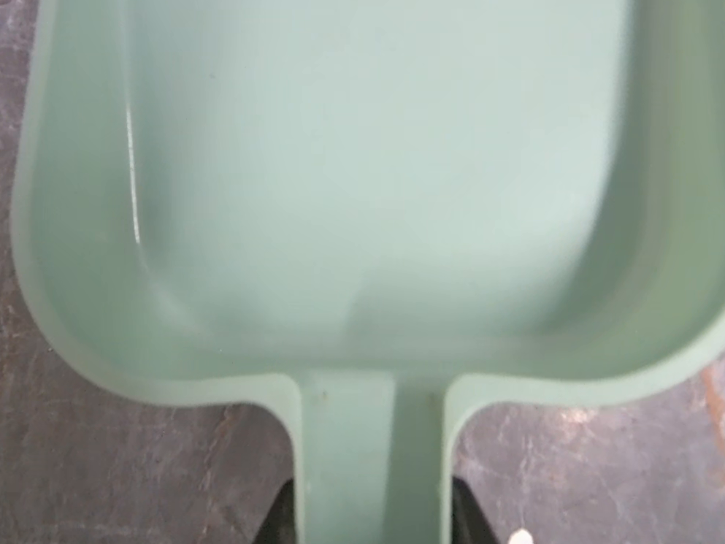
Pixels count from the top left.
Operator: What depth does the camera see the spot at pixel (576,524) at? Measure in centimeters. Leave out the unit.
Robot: 13.1
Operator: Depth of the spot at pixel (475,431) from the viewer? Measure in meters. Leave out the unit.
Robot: 0.129
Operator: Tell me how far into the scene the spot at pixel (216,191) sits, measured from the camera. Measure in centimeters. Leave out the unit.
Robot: 12.3
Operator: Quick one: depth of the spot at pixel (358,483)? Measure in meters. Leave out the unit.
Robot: 0.083
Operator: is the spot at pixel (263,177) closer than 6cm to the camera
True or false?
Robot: false
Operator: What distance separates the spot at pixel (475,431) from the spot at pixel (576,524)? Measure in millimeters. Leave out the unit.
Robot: 34
